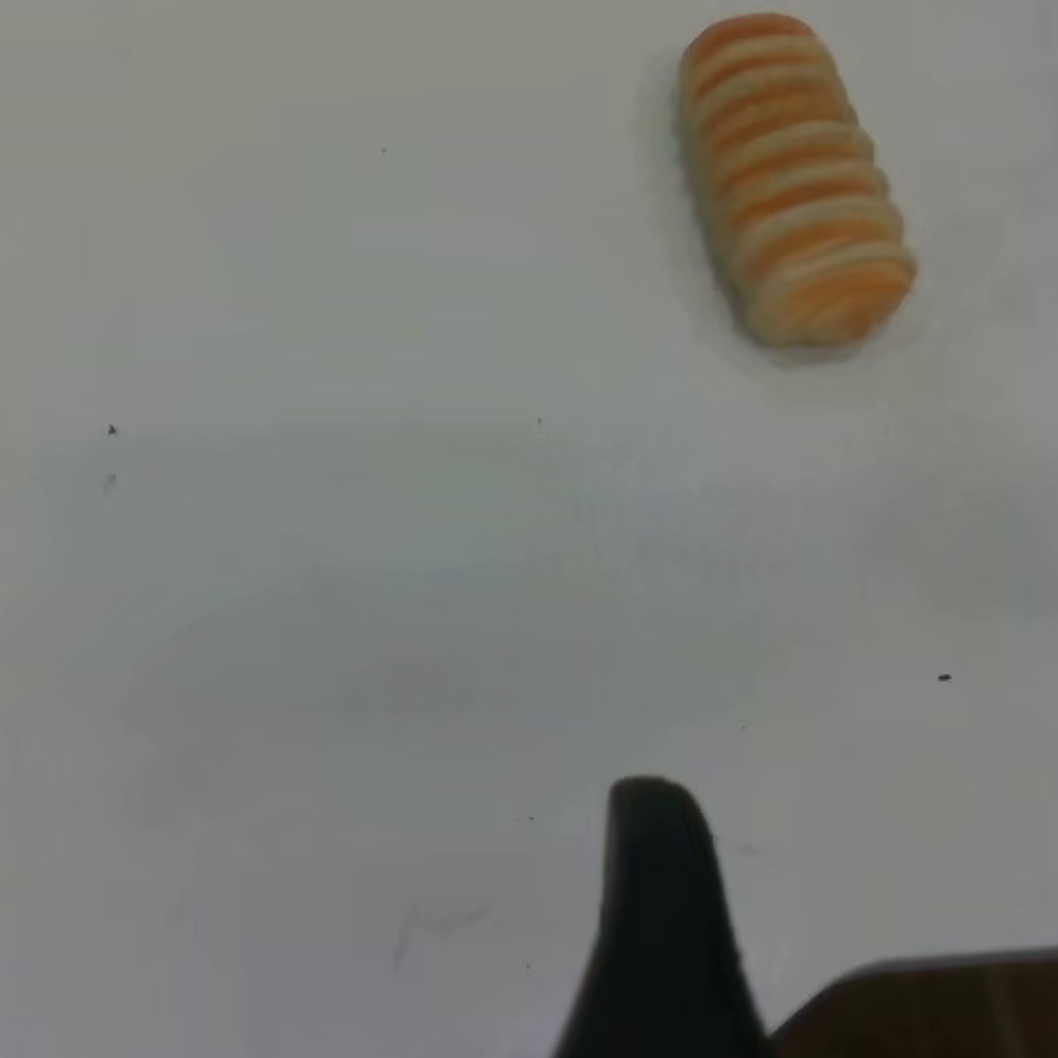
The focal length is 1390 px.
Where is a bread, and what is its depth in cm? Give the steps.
Position in the image: (795, 175)
Opposite edges: (699, 218), (872, 150)
Size in the image = √((872 − 699)² + (218 − 150)²) = 186 px
True size ≈ 6.7 cm
Depth = focal length × true size / size in the image = 1390 × 6.7 / 186 = 50.1 cm
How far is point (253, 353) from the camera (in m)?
0.51
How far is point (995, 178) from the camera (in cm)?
55.7
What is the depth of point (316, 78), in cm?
57.7
